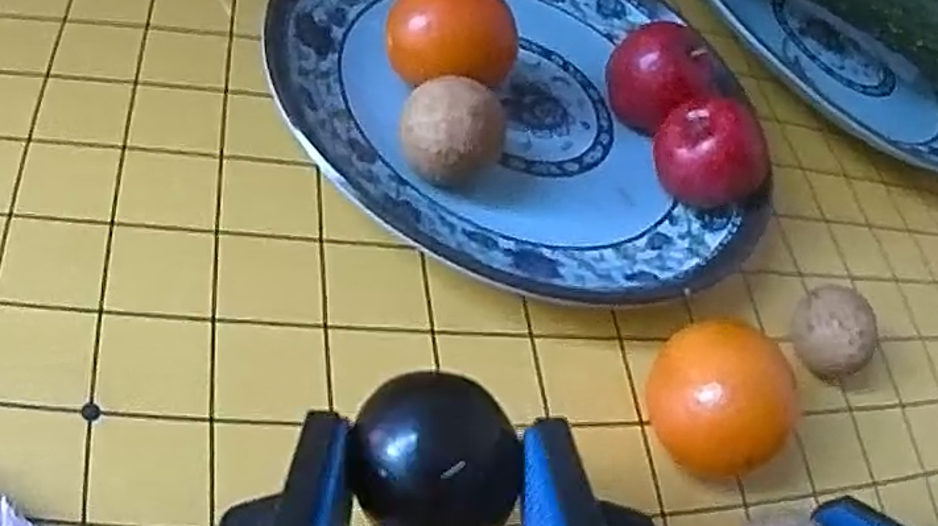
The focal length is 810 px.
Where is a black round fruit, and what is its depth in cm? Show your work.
Position in the image: (437, 479)
Endpoints: (368, 517), (502, 410)
Apparent size = √((502 - 368)² + (517 - 410)²) = 171 px
Actual size ≈ 2.5 cm
Distance from the camera = focal length × actual size / apparent size = 810 × 2.5 / 171 = 11.8 cm
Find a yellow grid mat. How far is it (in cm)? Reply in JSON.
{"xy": [41, 149], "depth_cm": 17.5}
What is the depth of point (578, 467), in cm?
10.5
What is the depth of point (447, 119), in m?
0.180
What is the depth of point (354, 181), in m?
0.176
